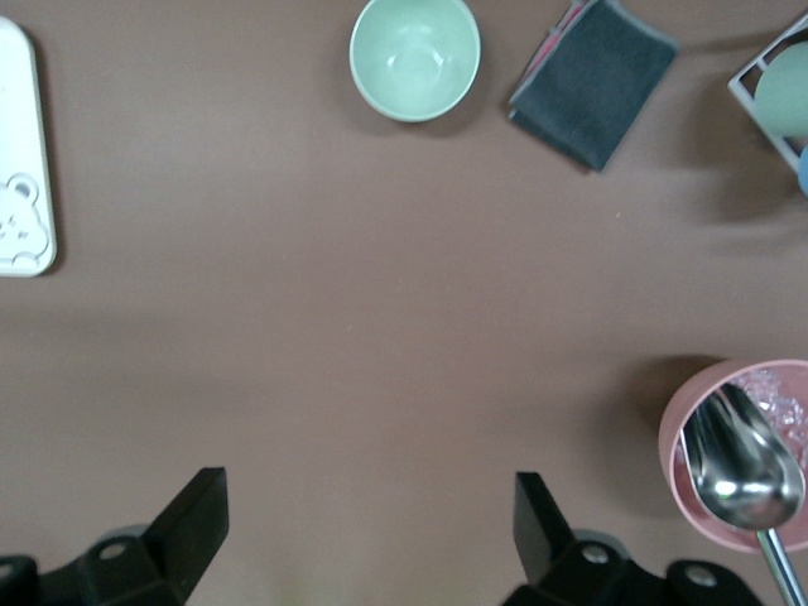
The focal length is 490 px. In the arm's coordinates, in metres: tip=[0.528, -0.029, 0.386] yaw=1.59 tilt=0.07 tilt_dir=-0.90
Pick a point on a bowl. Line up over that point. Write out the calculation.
Bowl: at (413, 57)
Where the gripper would land: (413, 304)
Error right in the picture ≈ 0.003 m
Error up in the picture ≈ 0.250 m
Picture right, in the arm's axes = (cos(yaw), sin(yaw)) = (cos(1.59), sin(1.59)) = (-0.019, 1.000)
Picture up, in the arm's axes = (-sin(yaw), cos(yaw)) = (-1.000, -0.019)
Move = error right × picture right + error up × picture up = 0.003 × (-0.019, 1.000) + 0.250 × (-1.000, -0.019) = (-0.250, -0.002) m
Goal = tip + move = (0.528, -0.029) + (-0.250, -0.002) = (0.278, -0.031) m
Length of the move = √((-0.250)² + (-0.002)²) = 0.250 m
Lined up already (within 0.02 m)? 0.250 ≥ 0.02, so no
